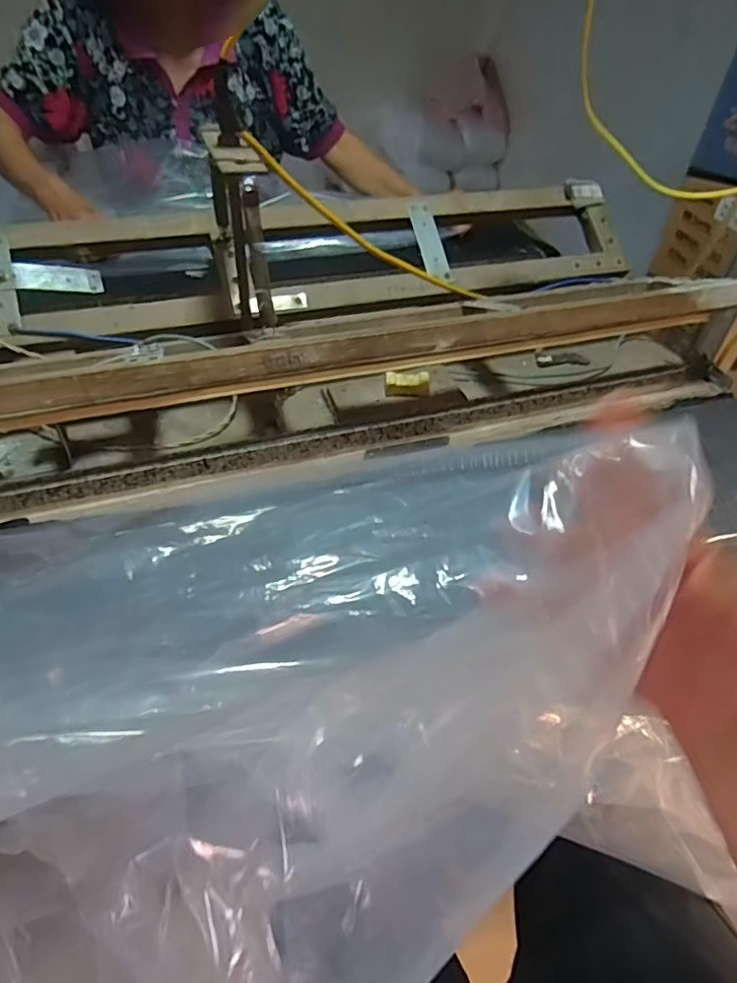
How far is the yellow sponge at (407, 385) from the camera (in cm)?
64.1
